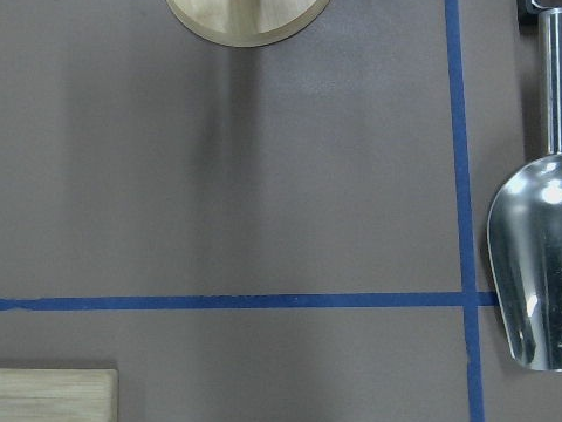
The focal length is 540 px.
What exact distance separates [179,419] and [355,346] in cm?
14.1

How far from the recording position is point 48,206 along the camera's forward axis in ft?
1.407

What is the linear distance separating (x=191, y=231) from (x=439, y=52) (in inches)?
9.18

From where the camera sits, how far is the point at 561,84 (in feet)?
1.164

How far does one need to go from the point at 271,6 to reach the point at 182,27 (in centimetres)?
7.5

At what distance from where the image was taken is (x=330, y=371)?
0.395m

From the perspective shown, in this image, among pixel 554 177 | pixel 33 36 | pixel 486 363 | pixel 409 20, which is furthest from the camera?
pixel 33 36

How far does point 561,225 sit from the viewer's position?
0.353 meters

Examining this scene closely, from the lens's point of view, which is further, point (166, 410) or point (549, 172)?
point (166, 410)

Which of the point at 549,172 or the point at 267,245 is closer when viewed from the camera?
the point at 549,172

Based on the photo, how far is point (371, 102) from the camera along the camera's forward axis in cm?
41.5

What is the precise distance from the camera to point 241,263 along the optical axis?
410mm

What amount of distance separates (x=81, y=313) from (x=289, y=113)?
0.225m

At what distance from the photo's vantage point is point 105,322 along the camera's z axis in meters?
0.414

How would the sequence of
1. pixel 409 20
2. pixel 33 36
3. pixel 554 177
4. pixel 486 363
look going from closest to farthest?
pixel 554 177
pixel 486 363
pixel 409 20
pixel 33 36

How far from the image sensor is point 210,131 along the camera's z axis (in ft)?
1.391

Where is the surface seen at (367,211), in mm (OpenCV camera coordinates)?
(64, 0, 406)

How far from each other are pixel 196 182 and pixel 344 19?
0.172 meters

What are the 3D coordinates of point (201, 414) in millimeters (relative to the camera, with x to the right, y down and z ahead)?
(-59, 151, 400)

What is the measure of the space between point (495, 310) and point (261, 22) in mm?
275

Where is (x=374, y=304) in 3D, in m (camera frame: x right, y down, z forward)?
(0.068, 0.068, 0.398)

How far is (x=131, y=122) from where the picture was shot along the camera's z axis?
431 mm
